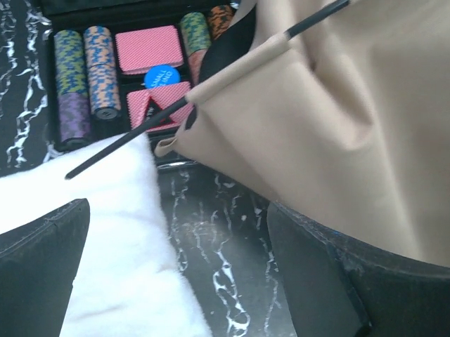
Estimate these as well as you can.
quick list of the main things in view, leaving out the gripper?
poker chips, playing cards, black case, white cushion or towel, beige fabric, thin black rod
Camera distance of the point at (x=354, y=126)? Roughly is fine. Tell me briefly.
Somewhere near 214 millimetres.
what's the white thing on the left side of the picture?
a soft white cushion or folded towel
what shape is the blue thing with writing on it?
round, a flat disc
